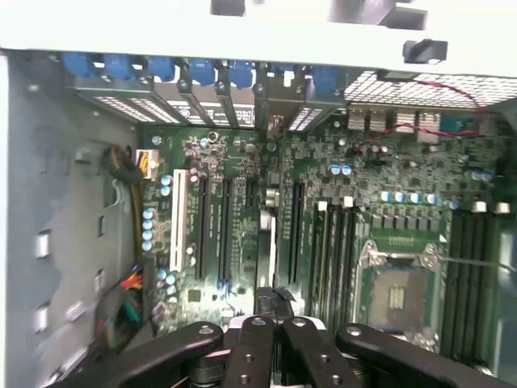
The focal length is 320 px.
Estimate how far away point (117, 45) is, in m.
0.128
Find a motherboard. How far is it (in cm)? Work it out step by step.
Position in the image: (361, 222)
Endpoints: (142, 226), (490, 239)
Apparent size = √((490 - 142)² + (239 - 226)²) = 348 px
True size ≈ 30.9 cm
Depth = focal length · true size / apparent size = 320 · 30.9 / 348 = 28.4 cm
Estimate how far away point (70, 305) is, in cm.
18.9
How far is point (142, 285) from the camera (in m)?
0.260
